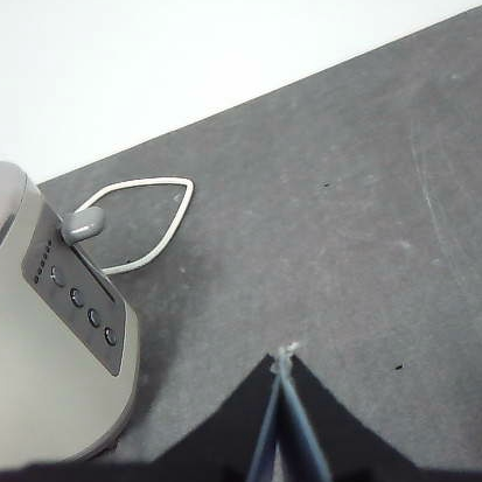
From the viewpoint of this photo, the button at column 77, row 298 is 0.352 m away.
To line the gripper up with the button at column 77, row 298, it needs to move 0.141 m left.
